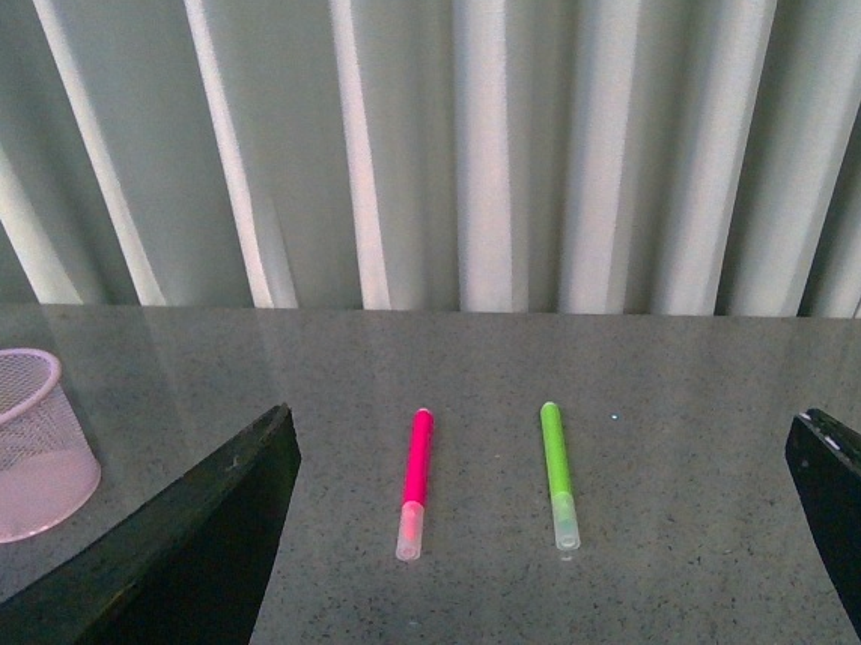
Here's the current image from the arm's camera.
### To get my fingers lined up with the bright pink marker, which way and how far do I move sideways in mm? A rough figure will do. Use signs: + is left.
+57

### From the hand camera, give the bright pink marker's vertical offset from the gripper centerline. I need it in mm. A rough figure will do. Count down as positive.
+267

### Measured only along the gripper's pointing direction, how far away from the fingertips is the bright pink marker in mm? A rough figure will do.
258

